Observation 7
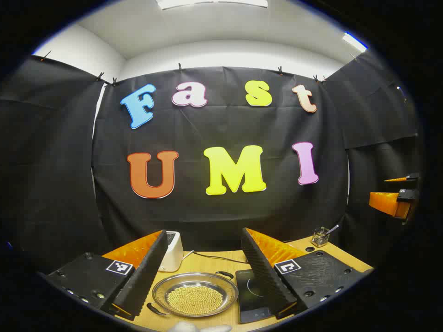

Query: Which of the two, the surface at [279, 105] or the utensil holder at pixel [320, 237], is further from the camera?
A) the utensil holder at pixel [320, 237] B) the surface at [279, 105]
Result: B) the surface at [279, 105]
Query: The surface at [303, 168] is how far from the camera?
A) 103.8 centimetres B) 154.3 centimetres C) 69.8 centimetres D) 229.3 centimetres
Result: C) 69.8 centimetres
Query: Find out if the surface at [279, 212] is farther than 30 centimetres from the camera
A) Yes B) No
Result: A) Yes
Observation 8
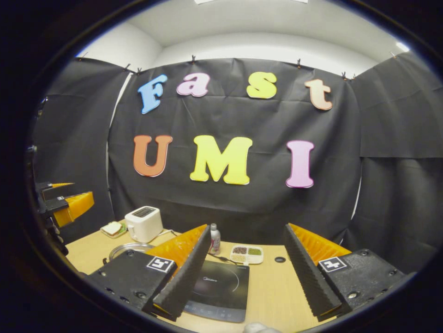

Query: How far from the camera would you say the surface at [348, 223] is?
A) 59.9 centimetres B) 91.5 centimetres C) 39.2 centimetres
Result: A) 59.9 centimetres
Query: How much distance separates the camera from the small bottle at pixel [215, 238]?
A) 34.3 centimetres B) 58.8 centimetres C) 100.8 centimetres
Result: B) 58.8 centimetres
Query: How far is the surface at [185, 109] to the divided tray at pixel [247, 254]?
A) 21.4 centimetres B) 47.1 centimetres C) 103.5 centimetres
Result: C) 103.5 centimetres
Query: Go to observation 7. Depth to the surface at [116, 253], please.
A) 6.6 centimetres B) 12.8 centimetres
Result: A) 6.6 centimetres
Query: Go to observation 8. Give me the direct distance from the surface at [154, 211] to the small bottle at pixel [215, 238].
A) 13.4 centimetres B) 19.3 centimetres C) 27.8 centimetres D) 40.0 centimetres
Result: D) 40.0 centimetres
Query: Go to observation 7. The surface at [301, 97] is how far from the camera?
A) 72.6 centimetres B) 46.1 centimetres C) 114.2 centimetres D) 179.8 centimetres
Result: A) 72.6 centimetres
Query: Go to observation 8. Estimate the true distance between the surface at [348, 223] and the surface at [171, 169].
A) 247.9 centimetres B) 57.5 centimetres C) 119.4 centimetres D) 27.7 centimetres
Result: C) 119.4 centimetres
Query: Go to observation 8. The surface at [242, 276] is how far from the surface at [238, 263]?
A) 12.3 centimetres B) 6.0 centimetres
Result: A) 12.3 centimetres
